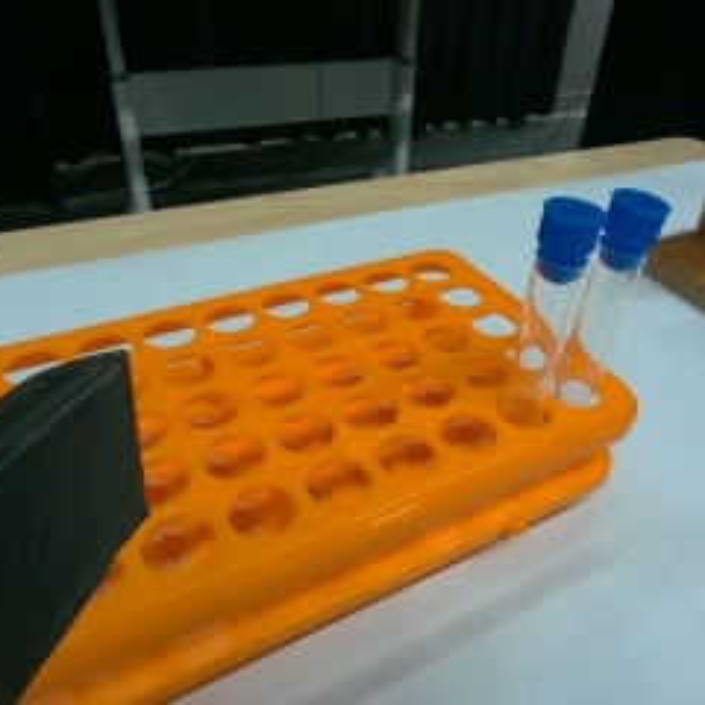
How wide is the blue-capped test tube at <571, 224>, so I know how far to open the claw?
14 mm
